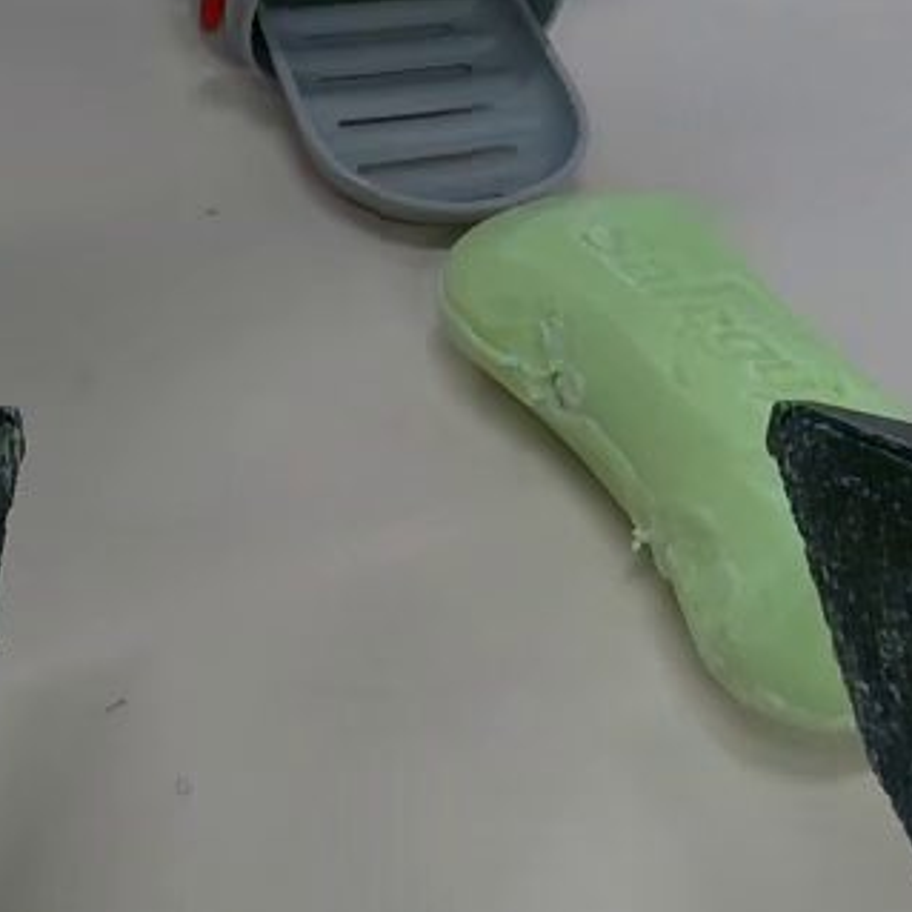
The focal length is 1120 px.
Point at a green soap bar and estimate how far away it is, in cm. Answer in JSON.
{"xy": [610, 310], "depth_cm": 15.3}
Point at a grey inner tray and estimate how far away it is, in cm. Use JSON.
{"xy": [433, 101], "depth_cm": 21.6}
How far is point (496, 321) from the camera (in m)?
0.161
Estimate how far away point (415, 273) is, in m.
0.189
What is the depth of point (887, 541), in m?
0.084
